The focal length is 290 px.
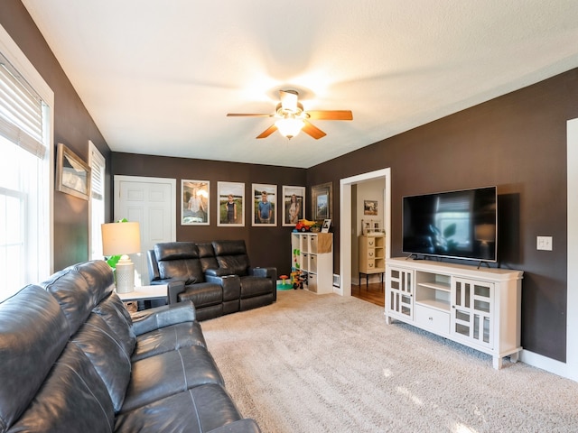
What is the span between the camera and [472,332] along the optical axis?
8.80 feet

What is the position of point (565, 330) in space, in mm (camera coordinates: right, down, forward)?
(2275, 939, 2381)

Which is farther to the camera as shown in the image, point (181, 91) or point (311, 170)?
point (311, 170)

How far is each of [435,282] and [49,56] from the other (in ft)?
13.1

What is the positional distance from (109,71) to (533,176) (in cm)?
373

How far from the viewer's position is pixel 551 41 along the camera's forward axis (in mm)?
1967

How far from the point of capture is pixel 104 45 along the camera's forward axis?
1.97 metres

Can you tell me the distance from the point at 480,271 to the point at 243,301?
2.92 meters

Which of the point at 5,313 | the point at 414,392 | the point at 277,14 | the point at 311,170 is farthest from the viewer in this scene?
the point at 311,170

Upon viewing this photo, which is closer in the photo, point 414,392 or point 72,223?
point 414,392

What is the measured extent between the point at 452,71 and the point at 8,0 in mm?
2873

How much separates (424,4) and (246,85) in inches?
57.1

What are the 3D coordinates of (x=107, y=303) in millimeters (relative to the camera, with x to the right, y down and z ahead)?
(-1195, 573, 1903)

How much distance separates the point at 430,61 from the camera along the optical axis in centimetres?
219

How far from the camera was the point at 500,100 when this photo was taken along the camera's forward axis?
284 cm

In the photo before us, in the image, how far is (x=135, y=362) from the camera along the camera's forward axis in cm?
176

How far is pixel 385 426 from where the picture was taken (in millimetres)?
1807

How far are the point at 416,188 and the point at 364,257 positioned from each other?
2504 mm

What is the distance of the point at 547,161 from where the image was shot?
99.1 inches

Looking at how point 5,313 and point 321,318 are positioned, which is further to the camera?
point 321,318

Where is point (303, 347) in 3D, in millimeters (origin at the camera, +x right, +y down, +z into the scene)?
(151, 1332, 2938)

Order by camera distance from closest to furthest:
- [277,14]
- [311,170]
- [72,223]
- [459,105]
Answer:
1. [277,14]
2. [72,223]
3. [459,105]
4. [311,170]

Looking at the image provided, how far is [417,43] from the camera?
1966mm
